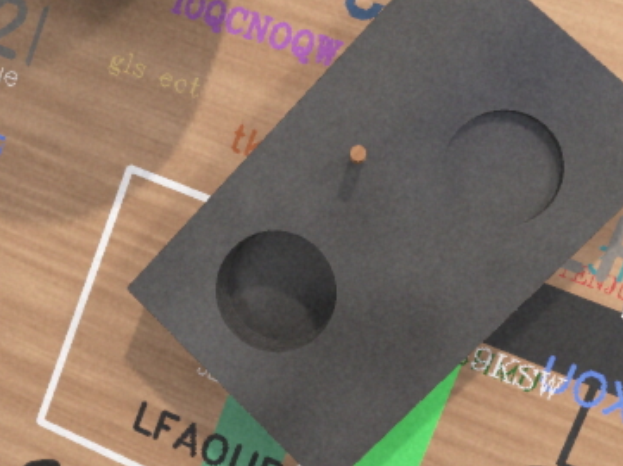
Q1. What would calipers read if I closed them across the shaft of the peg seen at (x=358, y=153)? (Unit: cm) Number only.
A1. 0.6

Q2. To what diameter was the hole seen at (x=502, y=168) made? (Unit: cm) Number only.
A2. 4.5

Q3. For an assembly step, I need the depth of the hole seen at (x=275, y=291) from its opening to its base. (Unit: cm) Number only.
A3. 1.9

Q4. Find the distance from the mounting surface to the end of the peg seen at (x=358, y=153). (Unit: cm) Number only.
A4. 1.1

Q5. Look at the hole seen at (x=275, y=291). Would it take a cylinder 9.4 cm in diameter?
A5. Nope

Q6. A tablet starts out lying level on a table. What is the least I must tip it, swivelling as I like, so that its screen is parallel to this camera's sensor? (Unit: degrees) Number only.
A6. 6

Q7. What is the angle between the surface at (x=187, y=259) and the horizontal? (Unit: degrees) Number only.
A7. 0

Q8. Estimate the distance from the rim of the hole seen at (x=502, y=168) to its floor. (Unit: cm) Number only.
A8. 0.3

